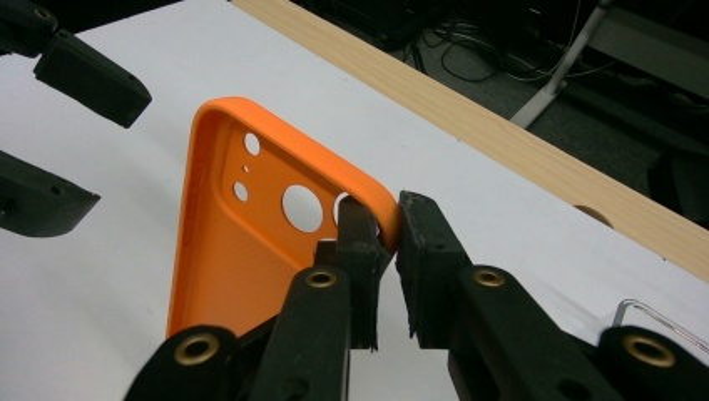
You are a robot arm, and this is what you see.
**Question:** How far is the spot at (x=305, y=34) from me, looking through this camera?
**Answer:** 49.7 centimetres

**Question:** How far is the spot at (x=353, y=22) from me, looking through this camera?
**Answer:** 163.9 centimetres

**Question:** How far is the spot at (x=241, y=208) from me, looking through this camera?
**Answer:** 11.3 centimetres

